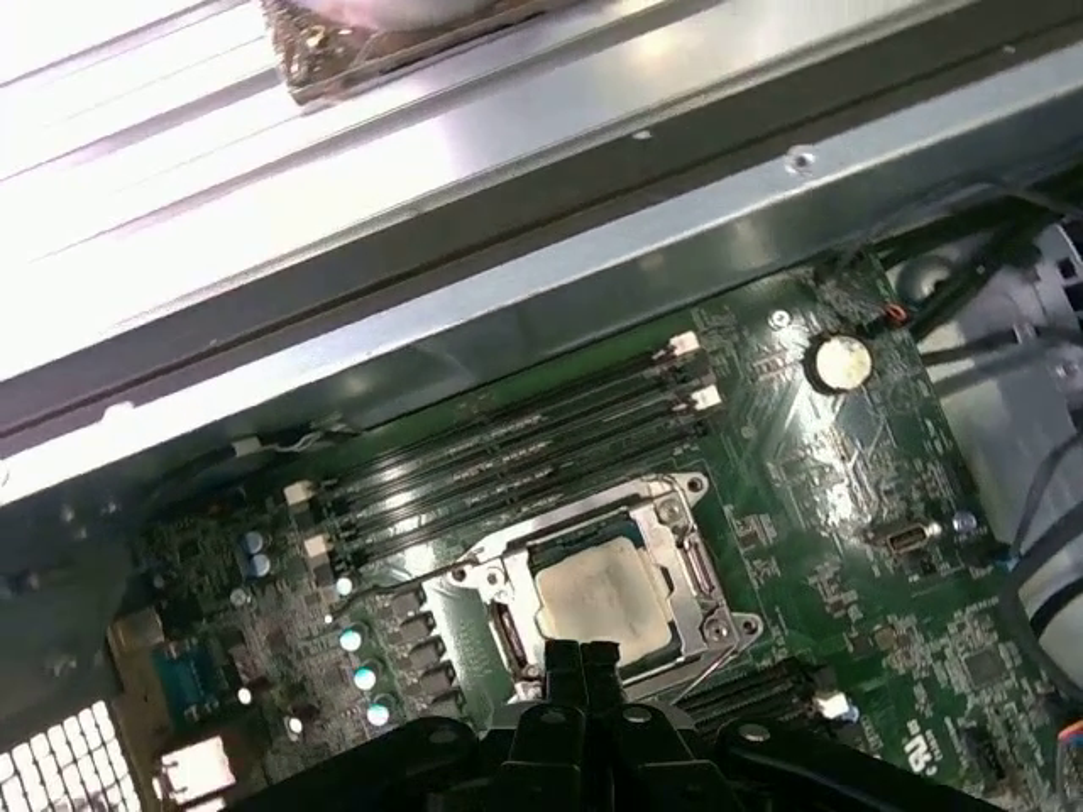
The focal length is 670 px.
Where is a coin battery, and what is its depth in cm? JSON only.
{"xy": [838, 359], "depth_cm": 24.4}
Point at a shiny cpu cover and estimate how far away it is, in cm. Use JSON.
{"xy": [606, 599], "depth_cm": 24.1}
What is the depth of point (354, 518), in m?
0.251
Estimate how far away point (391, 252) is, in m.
0.105
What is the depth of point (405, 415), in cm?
25.5
